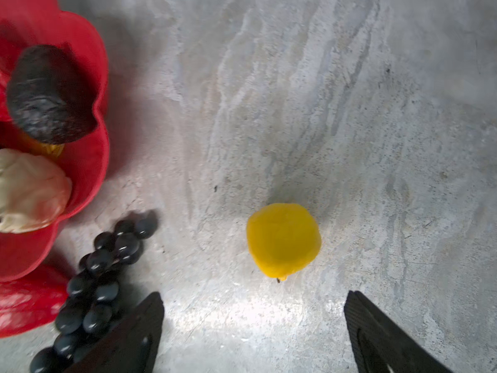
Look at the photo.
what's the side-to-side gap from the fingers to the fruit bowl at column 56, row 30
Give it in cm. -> left: 18.1
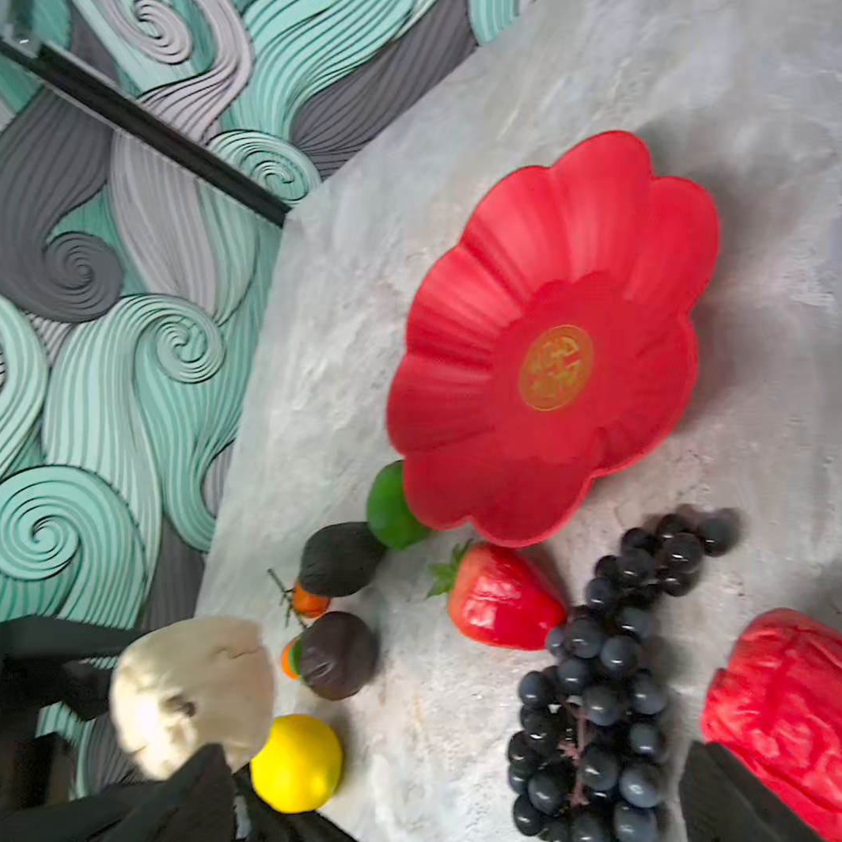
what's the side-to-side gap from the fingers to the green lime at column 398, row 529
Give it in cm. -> left: 3.8
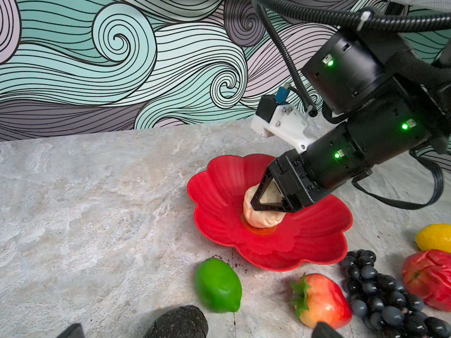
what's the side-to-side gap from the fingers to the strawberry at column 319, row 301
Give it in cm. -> right: 13.8
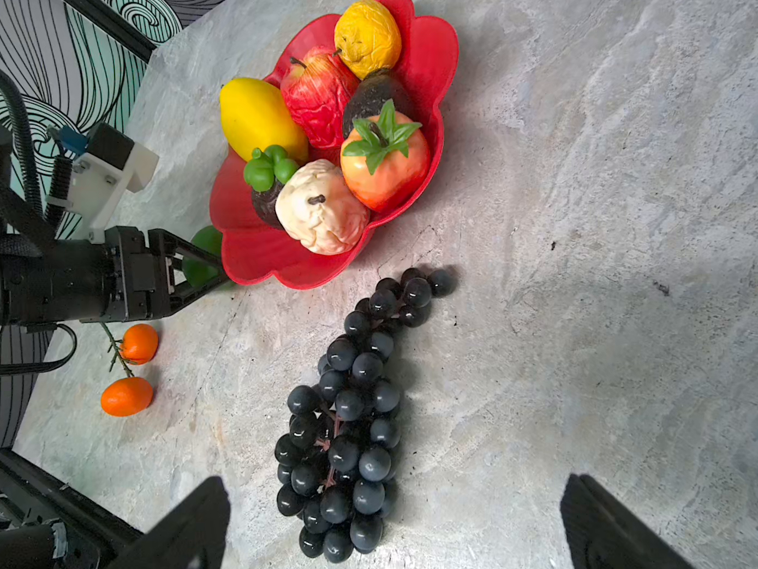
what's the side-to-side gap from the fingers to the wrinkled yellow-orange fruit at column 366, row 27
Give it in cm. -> left: 1.8
